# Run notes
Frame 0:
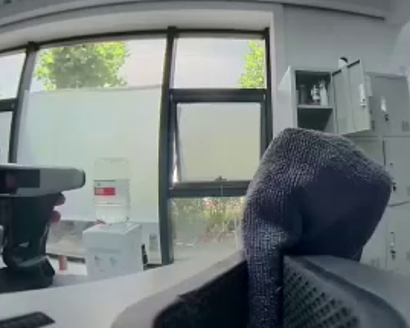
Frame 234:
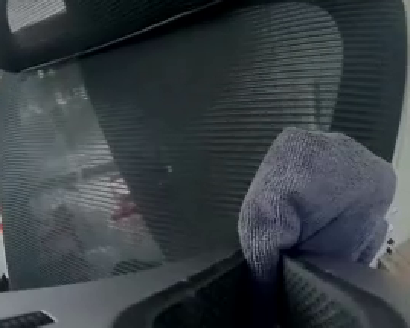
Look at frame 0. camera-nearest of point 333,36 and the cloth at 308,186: The cloth at 308,186.
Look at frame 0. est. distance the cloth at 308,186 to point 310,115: 1.54 metres.
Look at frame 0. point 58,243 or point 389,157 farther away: Point 58,243.
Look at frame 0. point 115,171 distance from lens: 1.66 metres.
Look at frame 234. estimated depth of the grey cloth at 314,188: 0.09 metres.
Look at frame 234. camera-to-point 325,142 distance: 0.09 metres.
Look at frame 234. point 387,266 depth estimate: 0.67 metres.
